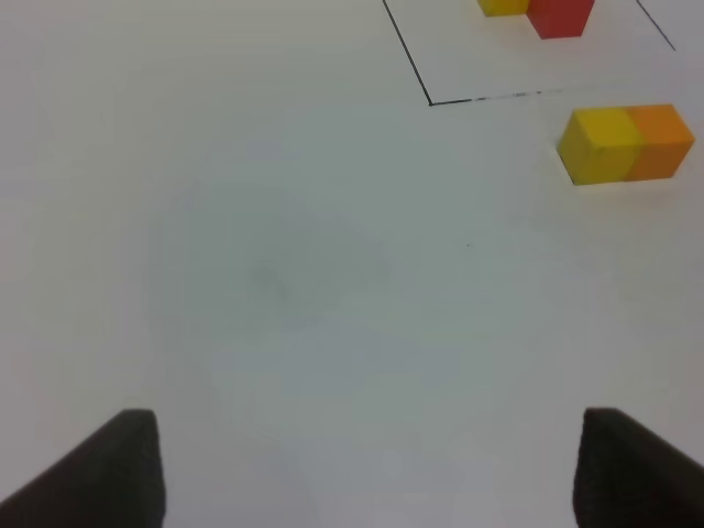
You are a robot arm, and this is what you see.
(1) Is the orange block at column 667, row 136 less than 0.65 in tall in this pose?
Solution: No
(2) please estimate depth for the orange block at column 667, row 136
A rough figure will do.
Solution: About 18 in from the camera.
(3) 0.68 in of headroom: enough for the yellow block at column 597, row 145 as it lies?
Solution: No
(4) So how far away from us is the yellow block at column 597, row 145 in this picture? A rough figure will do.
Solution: The yellow block at column 597, row 145 sits about 18 in away.
